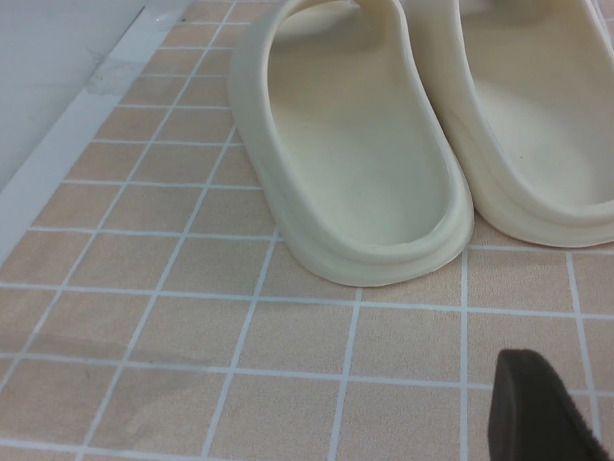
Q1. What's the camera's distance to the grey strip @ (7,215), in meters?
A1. About 0.39 m

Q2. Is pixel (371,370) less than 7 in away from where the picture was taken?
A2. No

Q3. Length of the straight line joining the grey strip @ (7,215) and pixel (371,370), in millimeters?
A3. About 250 mm

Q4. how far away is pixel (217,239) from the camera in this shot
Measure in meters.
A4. About 0.35 m

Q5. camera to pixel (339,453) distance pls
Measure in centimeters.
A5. About 24 cm

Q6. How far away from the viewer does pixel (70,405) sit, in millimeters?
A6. About 281 mm

